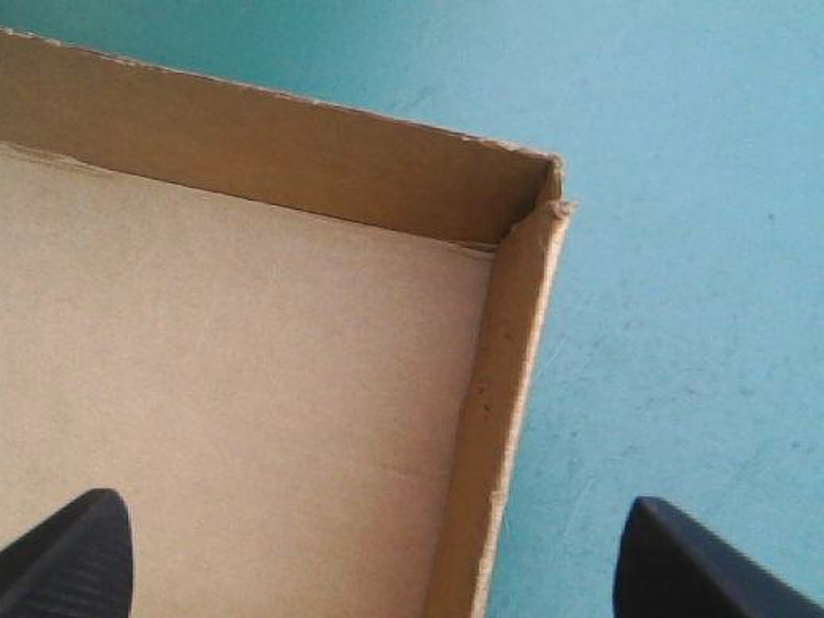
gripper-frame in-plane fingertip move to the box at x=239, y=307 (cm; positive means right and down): (-5.3, 2.4)
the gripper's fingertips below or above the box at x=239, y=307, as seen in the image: below
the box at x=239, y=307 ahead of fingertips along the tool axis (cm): 19.4
